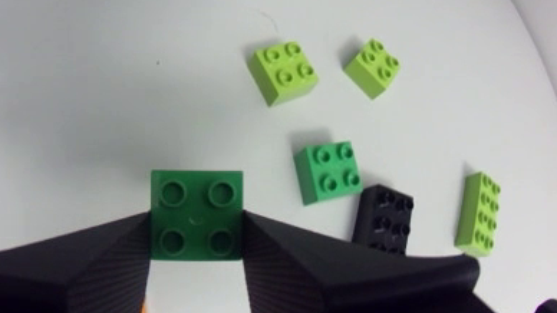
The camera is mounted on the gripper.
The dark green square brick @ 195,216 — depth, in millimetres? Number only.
105
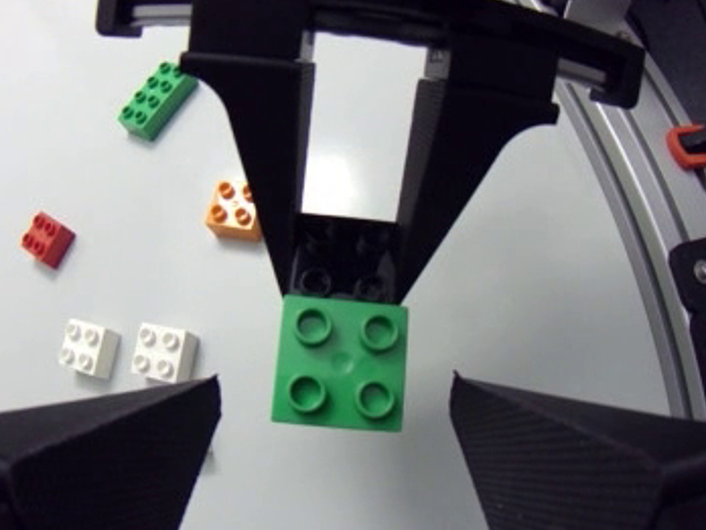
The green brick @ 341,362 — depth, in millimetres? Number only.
107
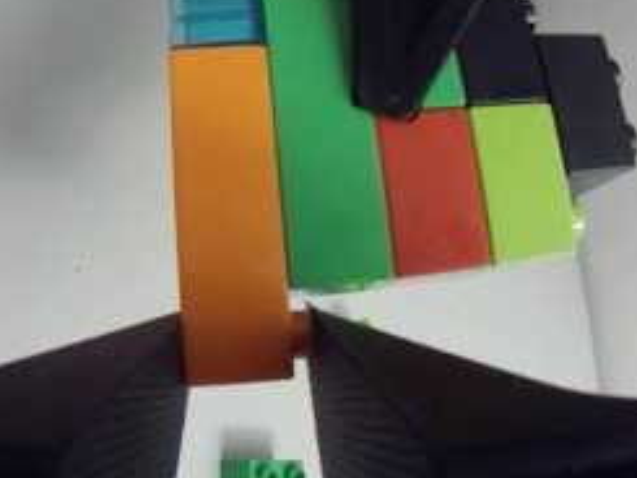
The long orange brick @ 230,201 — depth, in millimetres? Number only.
102
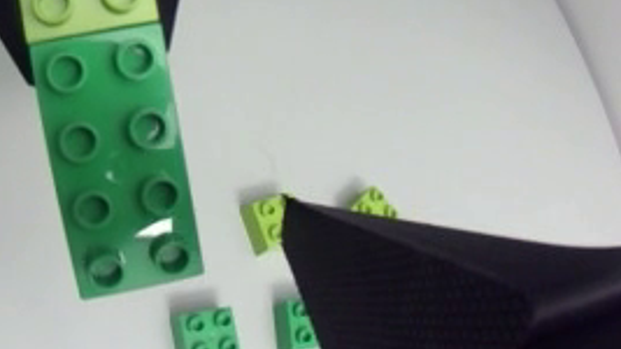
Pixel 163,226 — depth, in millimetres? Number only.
121
